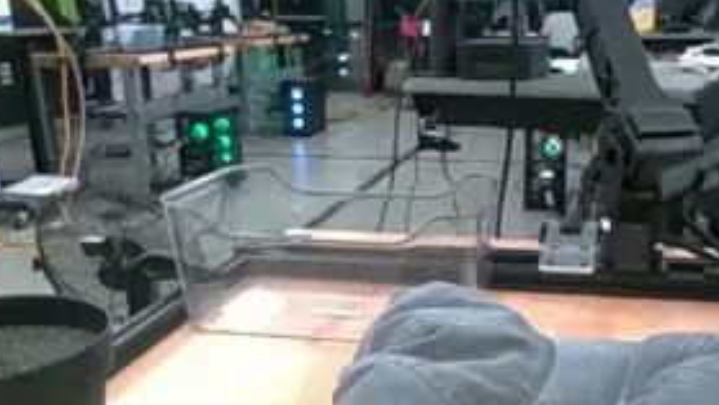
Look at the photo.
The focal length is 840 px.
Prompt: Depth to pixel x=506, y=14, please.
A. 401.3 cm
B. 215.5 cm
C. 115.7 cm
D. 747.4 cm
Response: C. 115.7 cm

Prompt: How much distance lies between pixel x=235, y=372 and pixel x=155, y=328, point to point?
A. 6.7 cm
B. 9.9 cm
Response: B. 9.9 cm

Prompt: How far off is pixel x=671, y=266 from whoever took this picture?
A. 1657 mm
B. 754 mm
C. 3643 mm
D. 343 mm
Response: B. 754 mm

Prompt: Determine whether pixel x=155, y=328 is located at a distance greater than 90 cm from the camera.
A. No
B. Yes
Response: A. No

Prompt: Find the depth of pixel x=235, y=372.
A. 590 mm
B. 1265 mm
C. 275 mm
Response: A. 590 mm

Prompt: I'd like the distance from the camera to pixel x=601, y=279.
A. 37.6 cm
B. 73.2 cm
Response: B. 73.2 cm

